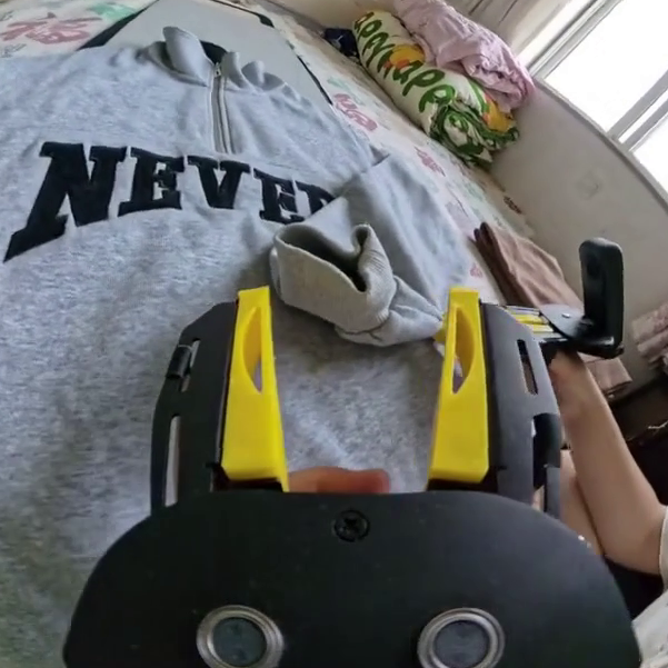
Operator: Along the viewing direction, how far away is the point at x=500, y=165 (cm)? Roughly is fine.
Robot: Looks like 124 cm.
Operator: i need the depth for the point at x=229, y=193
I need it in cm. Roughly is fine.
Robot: Maybe 26 cm.
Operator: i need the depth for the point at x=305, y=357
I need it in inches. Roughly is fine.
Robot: 9 in from the camera.
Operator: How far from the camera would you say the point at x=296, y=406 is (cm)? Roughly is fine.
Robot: The camera is 20 cm from the point at x=296, y=406.
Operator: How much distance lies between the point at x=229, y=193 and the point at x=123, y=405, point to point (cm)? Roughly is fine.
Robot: Somewhere around 20 cm.
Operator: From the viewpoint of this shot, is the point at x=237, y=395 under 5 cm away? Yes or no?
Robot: No.
